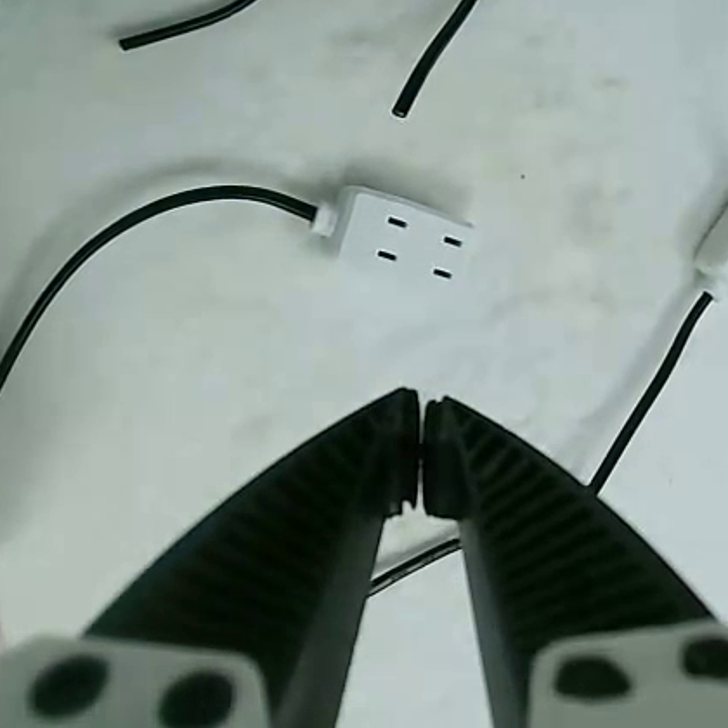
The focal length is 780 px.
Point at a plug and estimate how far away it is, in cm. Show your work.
Position in the image: (392, 236)
Edges: (318, 214), (469, 260)
Span in the image = sqrt((469 - 318)^2 + (260 - 214)^2) = 158 px
Real span ≈ 5.3 cm
Distance from the camera = focal length * real span / span in the image = 780 * 5.3 / 158 = 26.2 cm
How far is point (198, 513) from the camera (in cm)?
27.4
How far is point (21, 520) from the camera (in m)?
0.252
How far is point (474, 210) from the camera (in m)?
0.291
